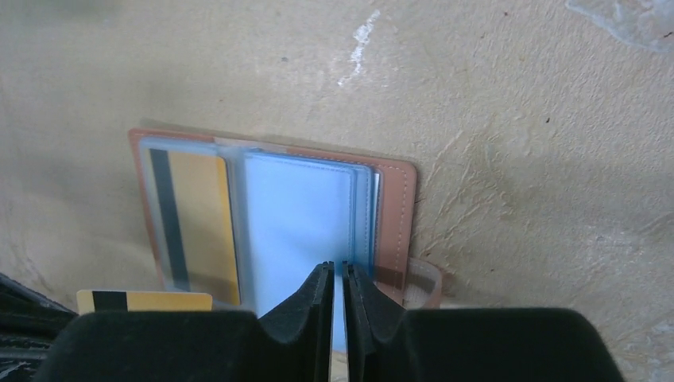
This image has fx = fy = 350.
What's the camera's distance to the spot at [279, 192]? Maybe 157 mm.
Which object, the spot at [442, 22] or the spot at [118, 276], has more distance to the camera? the spot at [118, 276]
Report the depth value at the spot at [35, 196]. 276 mm from the camera.
